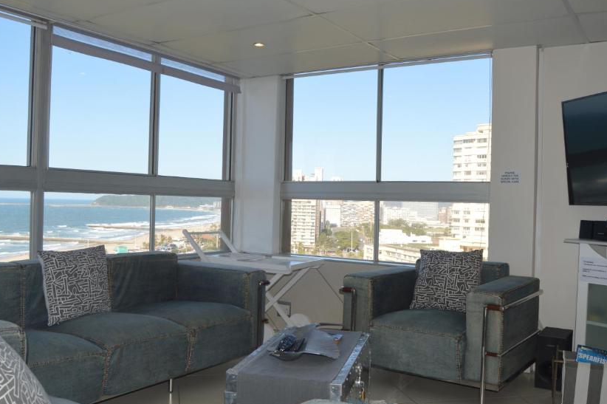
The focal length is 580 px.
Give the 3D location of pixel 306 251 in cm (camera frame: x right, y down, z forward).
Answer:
(3, 52, 618)

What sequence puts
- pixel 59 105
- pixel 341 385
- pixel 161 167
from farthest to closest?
1. pixel 161 167
2. pixel 59 105
3. pixel 341 385

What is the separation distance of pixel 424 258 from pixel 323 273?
1523mm

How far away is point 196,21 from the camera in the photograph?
4.27 m

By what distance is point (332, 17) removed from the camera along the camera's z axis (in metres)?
4.11

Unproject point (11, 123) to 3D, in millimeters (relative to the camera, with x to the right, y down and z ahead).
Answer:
(-2178, -584, 4296)

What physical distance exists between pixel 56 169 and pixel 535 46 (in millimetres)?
3880

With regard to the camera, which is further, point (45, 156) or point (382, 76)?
point (382, 76)

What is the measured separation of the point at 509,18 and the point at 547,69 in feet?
2.96

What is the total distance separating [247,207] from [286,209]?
0.43 meters

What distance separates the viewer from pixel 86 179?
4701 millimetres

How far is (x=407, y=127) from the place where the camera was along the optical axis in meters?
5.58

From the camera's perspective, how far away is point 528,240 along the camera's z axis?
471cm

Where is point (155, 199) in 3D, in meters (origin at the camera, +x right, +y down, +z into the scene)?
(-1.38, -0.02, 5.39)

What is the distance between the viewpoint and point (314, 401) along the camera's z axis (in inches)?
55.7

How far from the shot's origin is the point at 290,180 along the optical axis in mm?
6258

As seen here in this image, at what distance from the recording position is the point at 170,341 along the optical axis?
3419 mm

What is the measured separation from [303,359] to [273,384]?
343 mm

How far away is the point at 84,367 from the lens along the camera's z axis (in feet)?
9.62

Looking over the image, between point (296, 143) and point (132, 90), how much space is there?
182 cm

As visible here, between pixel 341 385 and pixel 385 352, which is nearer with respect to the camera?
pixel 341 385

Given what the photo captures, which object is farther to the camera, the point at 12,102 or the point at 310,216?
the point at 310,216

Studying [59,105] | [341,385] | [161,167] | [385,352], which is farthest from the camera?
[161,167]
